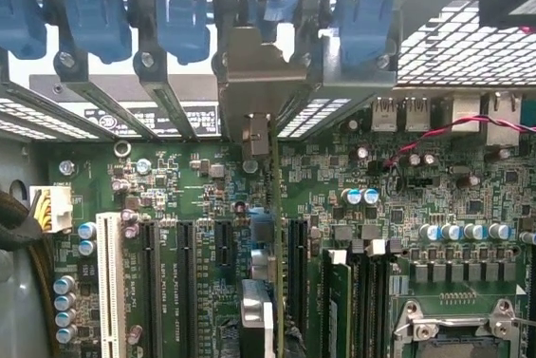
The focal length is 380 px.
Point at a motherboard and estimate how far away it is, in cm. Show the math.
Pixel: (406, 263)
Endpoints: (55, 245), (528, 279)
Size in pixels = sqrt((528 - 55)**2 + (279 - 245)**2) = 474 px
True size ~ 27.3 cm
Distance = focal length * true size / size in pixels = 380 * 27.3 / 474 = 21.9 cm
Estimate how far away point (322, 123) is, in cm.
15.4
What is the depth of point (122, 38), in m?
0.087
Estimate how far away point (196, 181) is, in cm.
20.7
